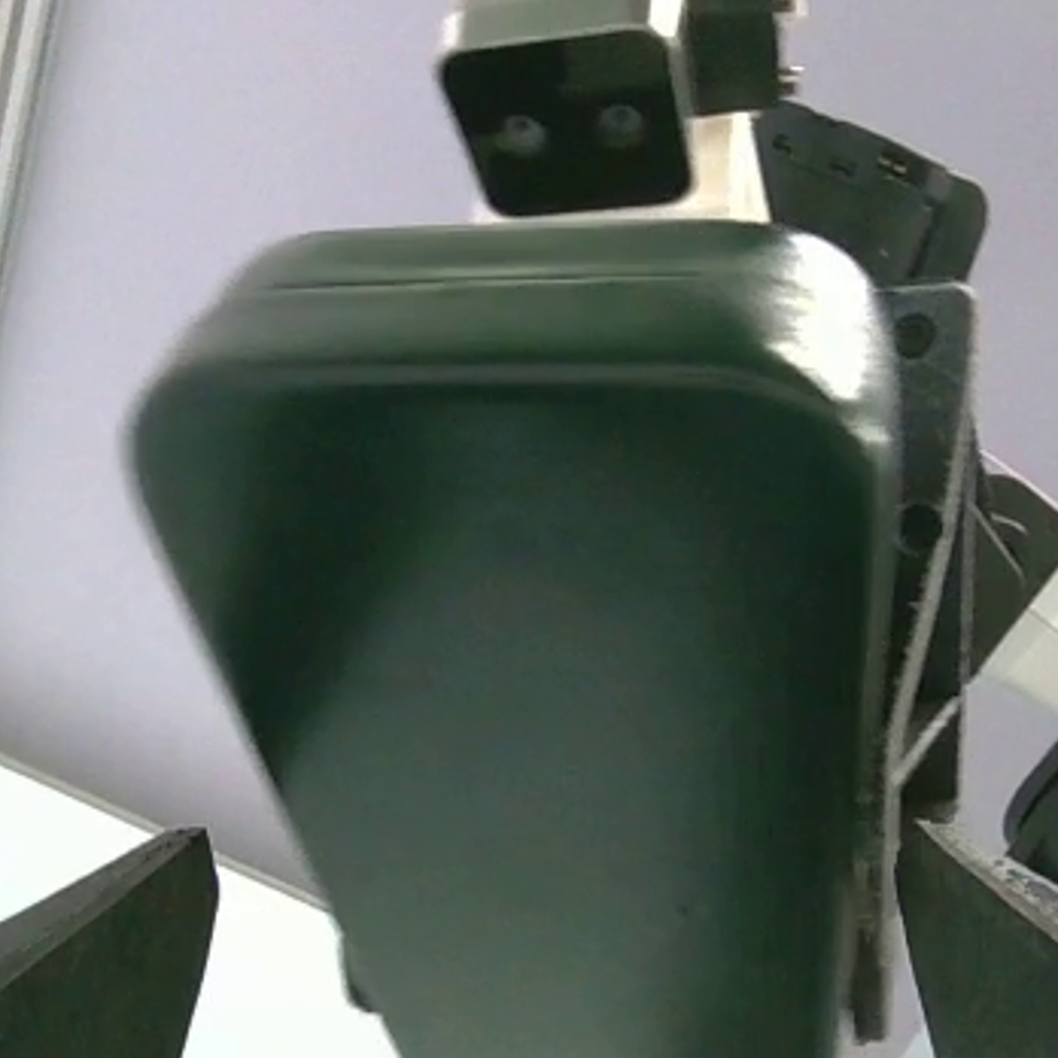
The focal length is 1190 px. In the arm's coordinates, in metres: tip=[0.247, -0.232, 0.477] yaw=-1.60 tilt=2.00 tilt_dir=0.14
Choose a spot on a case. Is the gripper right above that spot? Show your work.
Case: pixel (554, 697)
Going straight down, the gripper lands at: (491, 956)
Offset right in the image ≈ -0.008 m (as if seen from straight overhead; perspective puts the point's pixel right of the landing spot)
Offset up in the image ≈ -0.024 m (as if seen from straight overhead; perspective puts the point's pixel above the landing spot)
Image right, in the arm's axes = (cos(yaw), sin(yaw)) = (cos(-1.60), sin(-1.60)) = (-0.029, -1.000)
Image up, in the arm's axes = (-sin(yaw), cos(yaw)) = (1.000, -0.029)
Move = offset right × image right + offset up × image up = -0.008 × (-0.029, -1.000) + (-0.024) × (1.000, -0.029) = (-0.024, 0.009) m
Target = tip + move = (0.247, -0.232) + (-0.024, 0.009) = (0.223, -0.223) m
Distance to move = √((-0.024)² + 0.009²) = 0.026 m
Lined up (within 0.02 m)? 0.026 ≥ 0.02, so no
